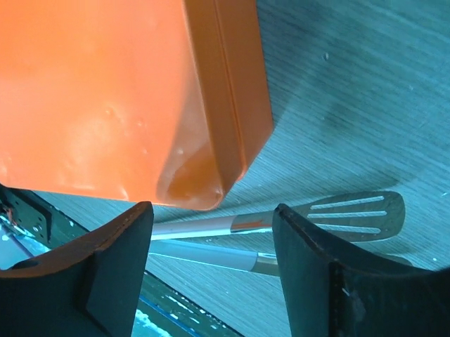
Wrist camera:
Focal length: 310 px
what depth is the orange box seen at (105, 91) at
141 mm
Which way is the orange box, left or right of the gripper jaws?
left
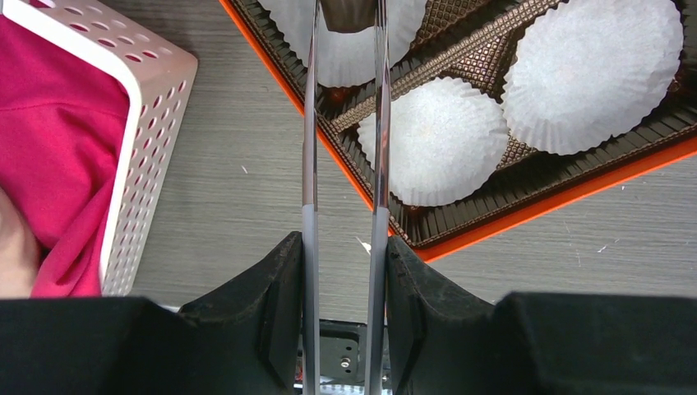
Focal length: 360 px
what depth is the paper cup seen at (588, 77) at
213 mm
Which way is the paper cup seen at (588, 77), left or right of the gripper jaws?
right
